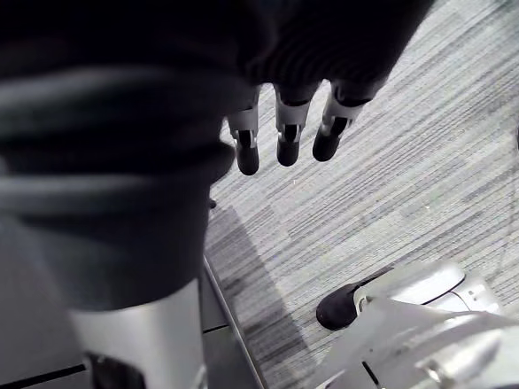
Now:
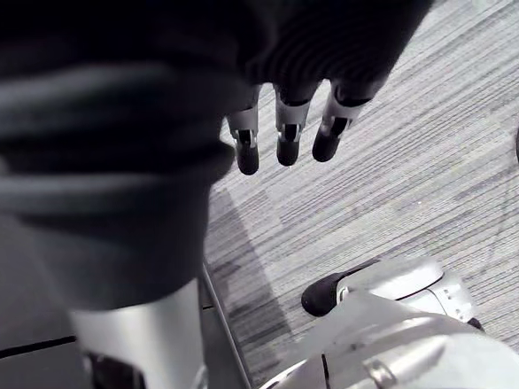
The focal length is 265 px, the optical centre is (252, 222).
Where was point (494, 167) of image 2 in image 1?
[499, 167]
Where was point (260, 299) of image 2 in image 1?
[274, 316]
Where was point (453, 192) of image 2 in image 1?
[460, 195]
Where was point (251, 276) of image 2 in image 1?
[262, 293]
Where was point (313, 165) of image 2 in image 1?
[317, 177]
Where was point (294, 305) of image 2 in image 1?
[309, 319]
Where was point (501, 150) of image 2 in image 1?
[504, 149]
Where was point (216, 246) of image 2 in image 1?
[225, 264]
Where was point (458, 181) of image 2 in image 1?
[464, 183]
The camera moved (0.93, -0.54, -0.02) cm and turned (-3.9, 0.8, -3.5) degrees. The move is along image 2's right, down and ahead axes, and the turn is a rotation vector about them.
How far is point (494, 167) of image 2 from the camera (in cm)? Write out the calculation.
Match in image 1: (499, 167)
Lens distortion: small
Corrected for the turn = (499, 167) rotated by (3.9, -0.8, 3.5) degrees = (499, 164)
Shift in x = 499 - 494 = 5 px, too small to triangulate
Depth by eye ≈ 48.7 cm
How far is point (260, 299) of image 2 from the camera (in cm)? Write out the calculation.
Match in image 1: (274, 316)
Lens distortion: small
Corrected for the turn = (274, 316) rotated by (3.9, -0.8, 3.5) degrees = (265, 297)
Shift in x = 265 - 260 = 5 px, too small to triangulate
Depth by eye ≈ 63.0 cm
